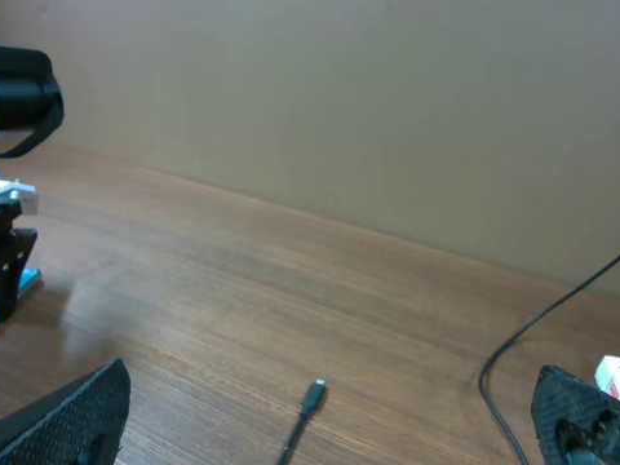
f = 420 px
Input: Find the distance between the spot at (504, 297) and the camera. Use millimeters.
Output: Approx. 505 mm
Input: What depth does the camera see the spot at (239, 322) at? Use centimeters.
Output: Approx. 41 cm
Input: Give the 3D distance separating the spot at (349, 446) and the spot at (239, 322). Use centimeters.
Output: Approx. 16 cm
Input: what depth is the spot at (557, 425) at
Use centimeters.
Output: Approx. 8 cm
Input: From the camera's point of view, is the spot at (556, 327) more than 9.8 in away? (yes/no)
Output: Yes
